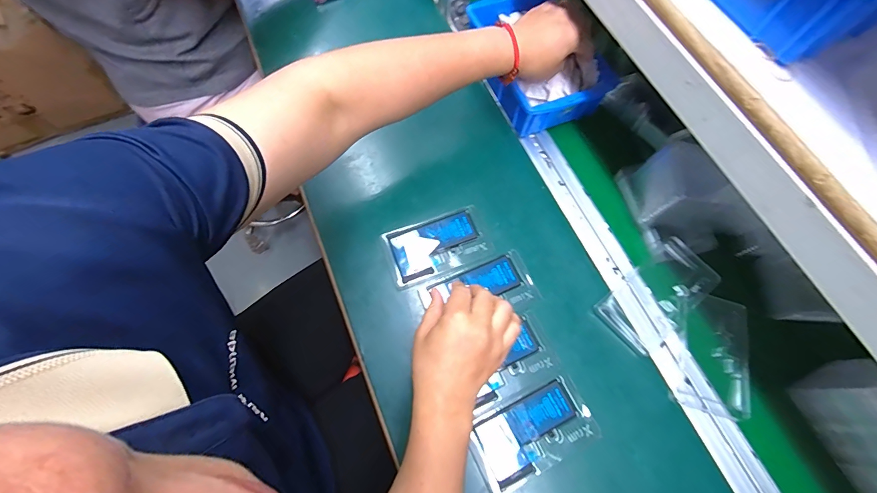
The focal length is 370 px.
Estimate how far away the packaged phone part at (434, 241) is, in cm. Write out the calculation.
Opposite edges: (393, 260), (478, 230)
Real size ≈ 11.0 cm
Size in the image = √((478 − 393)² + (260 − 230)²) = 90 px
Depth = focal length × real size ÷ size in the image = 370 × 11.0 ÷ 90 = 45.2 cm
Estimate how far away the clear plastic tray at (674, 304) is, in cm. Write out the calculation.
Opposite edges: (622, 340), (702, 260)
Real size ≈ 13.1 cm
Size in the image = √((702 − 622)² + (340 − 260)²) = 113 px
Depth = focal length × real size ÷ size in the image = 370 × 13.1 ÷ 113 = 42.9 cm
